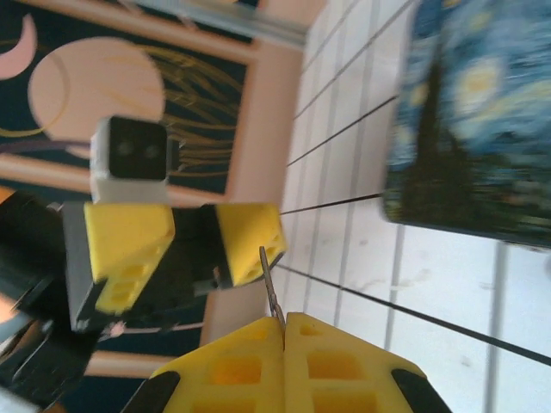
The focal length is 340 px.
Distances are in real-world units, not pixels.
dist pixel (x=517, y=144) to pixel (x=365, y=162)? 267 mm.
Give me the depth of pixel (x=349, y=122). 438 mm.
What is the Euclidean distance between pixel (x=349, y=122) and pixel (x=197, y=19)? 503 mm.
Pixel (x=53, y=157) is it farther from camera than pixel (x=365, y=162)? Yes.
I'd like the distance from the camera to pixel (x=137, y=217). 144 mm.
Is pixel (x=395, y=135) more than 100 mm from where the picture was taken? Yes.
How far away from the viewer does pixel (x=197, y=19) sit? 738 mm.
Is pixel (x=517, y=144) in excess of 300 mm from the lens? No.
